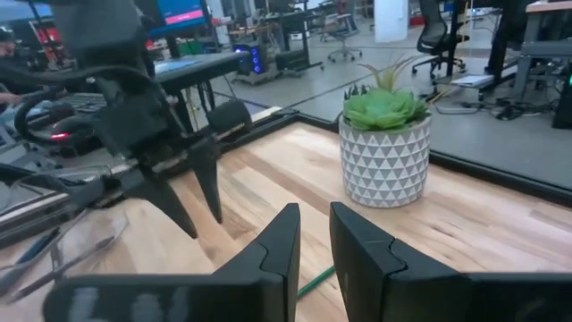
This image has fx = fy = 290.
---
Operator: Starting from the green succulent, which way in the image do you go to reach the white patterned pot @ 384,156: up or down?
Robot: down
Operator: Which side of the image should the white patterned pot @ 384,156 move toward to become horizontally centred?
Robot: left
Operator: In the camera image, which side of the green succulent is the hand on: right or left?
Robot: left
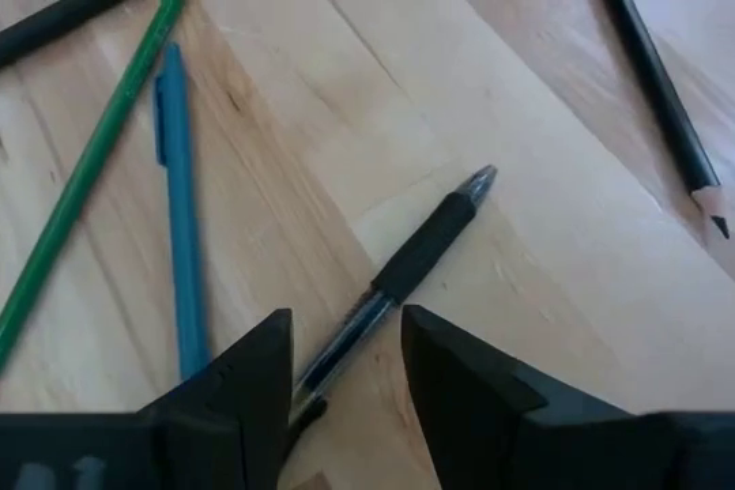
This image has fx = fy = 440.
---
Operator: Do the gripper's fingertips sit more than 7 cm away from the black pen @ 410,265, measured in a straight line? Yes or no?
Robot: no
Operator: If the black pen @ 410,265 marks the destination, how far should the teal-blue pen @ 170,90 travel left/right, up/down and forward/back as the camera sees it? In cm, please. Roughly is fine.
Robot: 8 cm to the right, 7 cm down, 3 cm back
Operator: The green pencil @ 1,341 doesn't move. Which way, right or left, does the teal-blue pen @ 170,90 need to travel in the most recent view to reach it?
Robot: left
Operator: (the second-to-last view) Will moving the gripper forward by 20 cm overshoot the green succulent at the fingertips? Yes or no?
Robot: no
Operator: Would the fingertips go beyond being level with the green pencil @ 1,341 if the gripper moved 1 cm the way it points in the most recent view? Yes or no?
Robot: no
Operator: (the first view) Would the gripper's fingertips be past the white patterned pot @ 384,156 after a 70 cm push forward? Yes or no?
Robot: yes
